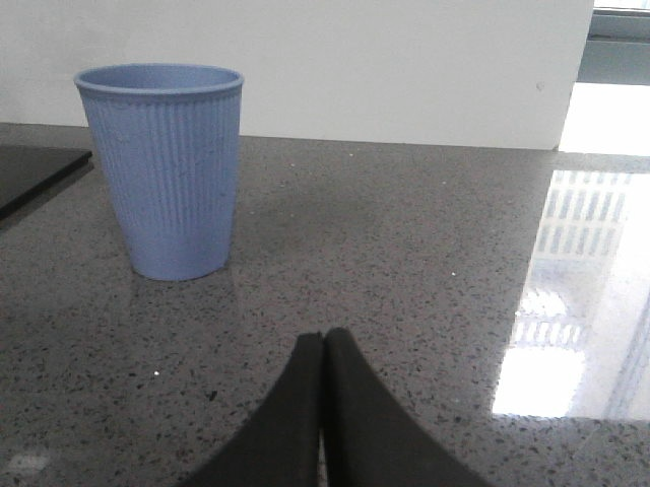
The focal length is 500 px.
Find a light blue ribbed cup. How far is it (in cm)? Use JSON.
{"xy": [161, 167], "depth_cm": 24.1}
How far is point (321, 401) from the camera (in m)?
0.086
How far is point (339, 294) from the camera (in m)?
0.277
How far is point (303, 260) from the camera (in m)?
0.311
